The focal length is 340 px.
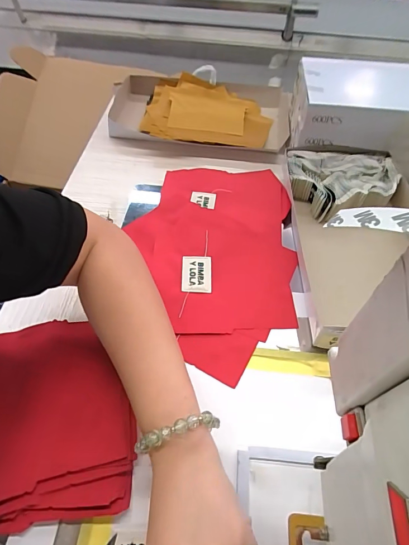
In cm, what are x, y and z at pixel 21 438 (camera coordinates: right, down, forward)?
(-15.9, 14.5, 29.2)

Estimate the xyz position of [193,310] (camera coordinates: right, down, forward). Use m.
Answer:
(-0.013, 0.043, 0.380)

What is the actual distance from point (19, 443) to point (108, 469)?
82 millimetres

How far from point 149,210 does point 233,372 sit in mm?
257

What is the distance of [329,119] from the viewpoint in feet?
1.62

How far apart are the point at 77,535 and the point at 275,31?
4.205ft

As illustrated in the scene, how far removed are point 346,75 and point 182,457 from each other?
0.62 metres

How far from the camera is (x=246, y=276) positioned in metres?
0.42

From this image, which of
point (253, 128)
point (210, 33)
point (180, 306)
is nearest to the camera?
point (180, 306)

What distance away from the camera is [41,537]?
0.26 metres

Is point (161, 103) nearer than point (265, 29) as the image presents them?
Yes

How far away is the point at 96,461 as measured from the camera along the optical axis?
27.6 cm

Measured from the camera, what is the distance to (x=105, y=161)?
1.846ft

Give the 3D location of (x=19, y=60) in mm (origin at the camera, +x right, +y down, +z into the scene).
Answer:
(-422, -484, 765)

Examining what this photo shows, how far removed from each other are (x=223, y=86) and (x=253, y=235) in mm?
405

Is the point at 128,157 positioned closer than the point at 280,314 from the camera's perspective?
No

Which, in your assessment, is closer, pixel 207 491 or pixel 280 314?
pixel 207 491

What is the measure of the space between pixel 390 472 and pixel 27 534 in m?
0.28

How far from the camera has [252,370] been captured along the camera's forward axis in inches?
13.54

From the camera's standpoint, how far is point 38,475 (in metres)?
0.27

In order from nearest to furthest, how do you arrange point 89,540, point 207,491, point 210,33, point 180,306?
point 207,491
point 89,540
point 180,306
point 210,33

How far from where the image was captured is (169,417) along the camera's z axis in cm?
25.1

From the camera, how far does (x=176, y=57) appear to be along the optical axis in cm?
97.0
